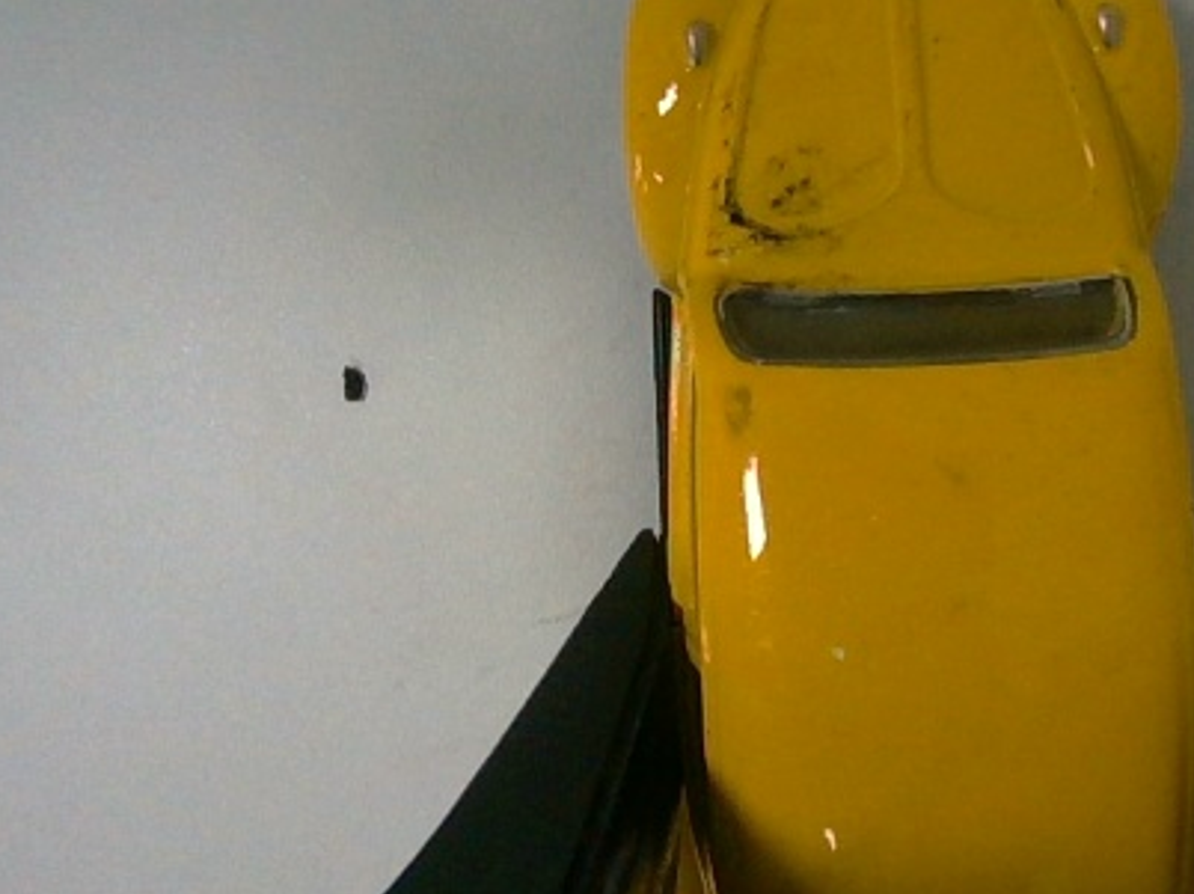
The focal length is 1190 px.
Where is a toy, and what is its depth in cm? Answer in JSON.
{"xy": [901, 132], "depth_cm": 8.9}
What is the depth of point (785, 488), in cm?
8.0
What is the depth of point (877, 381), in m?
0.081
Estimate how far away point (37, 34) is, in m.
0.121
